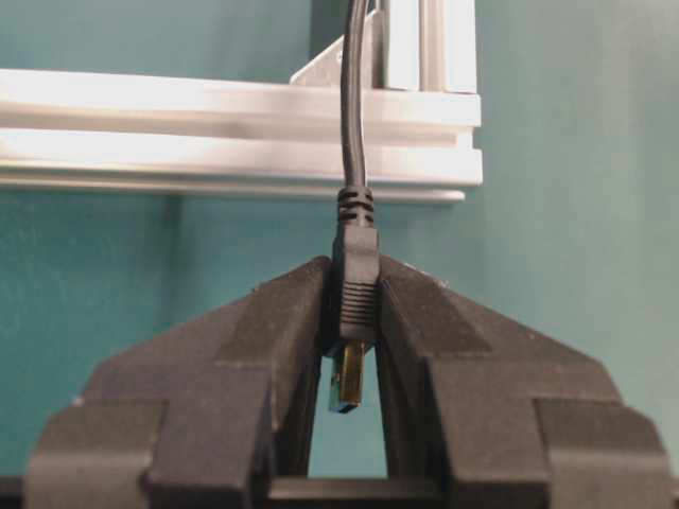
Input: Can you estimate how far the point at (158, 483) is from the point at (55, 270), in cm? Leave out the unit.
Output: 17.7
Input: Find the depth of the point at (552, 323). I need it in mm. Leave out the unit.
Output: 238
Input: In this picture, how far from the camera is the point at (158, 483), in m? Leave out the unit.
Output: 0.062
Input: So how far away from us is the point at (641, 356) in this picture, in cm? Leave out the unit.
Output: 23.9
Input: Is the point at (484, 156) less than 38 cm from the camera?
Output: Yes.
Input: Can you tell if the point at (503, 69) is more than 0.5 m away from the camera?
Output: No.
